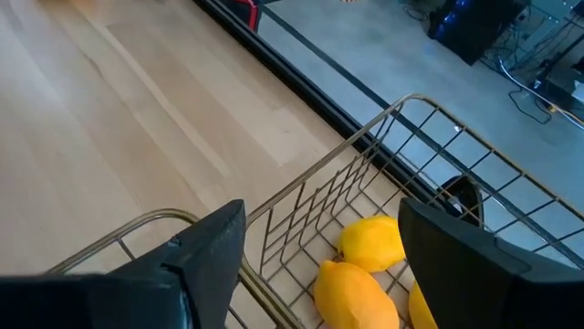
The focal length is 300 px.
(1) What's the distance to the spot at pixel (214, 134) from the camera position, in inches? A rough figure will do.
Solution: 14 in
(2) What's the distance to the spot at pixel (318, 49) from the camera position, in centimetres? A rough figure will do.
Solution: 202 cm
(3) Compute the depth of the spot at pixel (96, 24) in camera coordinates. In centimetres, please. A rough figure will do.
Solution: 40 cm
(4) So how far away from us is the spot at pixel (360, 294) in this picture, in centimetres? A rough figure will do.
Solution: 24 cm
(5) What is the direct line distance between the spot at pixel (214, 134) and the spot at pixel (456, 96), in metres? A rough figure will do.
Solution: 2.25 m
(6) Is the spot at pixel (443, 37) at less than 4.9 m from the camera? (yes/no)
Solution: Yes
